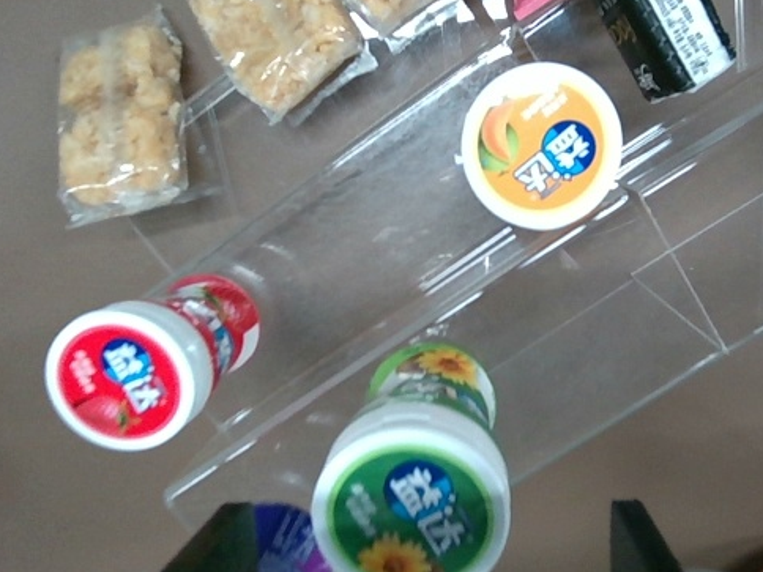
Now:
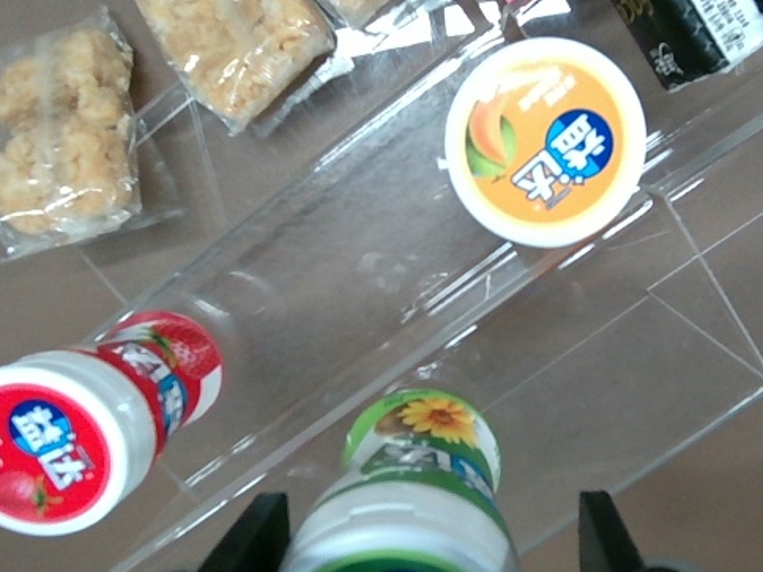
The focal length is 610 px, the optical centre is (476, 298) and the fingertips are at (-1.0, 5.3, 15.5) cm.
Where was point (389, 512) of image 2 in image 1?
[412, 420]
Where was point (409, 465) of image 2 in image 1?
[425, 393]
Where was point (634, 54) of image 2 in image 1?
[623, 69]
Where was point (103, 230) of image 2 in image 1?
[156, 204]
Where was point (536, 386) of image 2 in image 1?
[529, 347]
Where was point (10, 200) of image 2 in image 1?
[75, 175]
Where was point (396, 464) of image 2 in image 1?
[415, 392]
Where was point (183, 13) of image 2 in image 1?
[230, 14]
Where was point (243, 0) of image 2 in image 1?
[285, 7]
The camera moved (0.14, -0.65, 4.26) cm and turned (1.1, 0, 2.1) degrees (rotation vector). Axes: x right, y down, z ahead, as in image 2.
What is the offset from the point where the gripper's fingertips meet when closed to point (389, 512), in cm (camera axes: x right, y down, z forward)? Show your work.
In image 1: (412, 420)
Lens distortion: small
Without the rotation = (412, 420) rotated by (-1.1, 0, -2.1) degrees = (416, 435)
Disparity in y = 435 - 512 = -77 px
Pixels from centre = 435 - 298 = 137 px
Depth = (focal length · move down - pixels from centre · move ahead) / disparity = (610 · (-0.65) - 137 · 4.26) / (-77) = (-396.5 - 583.62) / (-77) = -980.12 / (-77) = 12.7 cm
Right of the camera = (x - centre x) · depth / focal length = (389 - 476) · 12.7 / 610 = -1.8 cm
Down from the camera = (y - centre y) · depth / focal length = (512 - 298) · 12.7 / 610 = 4.5 cm
Offset = (right, down, depth) - fingertips = (-1.8, 4.5, 12.7) - (-1.0, 5.3, 15.5) = (-0.8, -0.8, -2.8) cm
If I closed now, would that point be between the fingertips? maybe
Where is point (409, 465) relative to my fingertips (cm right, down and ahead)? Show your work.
In image 1: (425, 393)
Lens distortion: small
Without the rotation = (425, 393) rotated by (-1.1, 0, -2.1) degrees = (429, 407)
Disparity in y = 407 - 465 = -58 px
Pixels from centre = 407 - 298 = 109 px
Depth = (focal length · move down - pixels from centre · move ahead) / disparity = (610 · (-0.65) - 109 · 4.26) / (-58) = (-396.5 - 464.34) / (-58) = -860.84 / (-58) = 14.8 cm
Right of the camera = (x - centre x) · depth / focal length = (409 - 476) · 14.8 / 610 = -1.6 cm
Down from the camera = (y - centre y) · depth / focal length = (465 - 298) · 14.8 / 610 = 4.1 cm
Offset = (right, down, depth) - fingertips = (-1.6, 4.1, 14.8) - (-1.0, 5.3, 15.5) = (-0.6, -1.2, -0.7) cm
If I closed now, would that point be between the fingertips? maybe
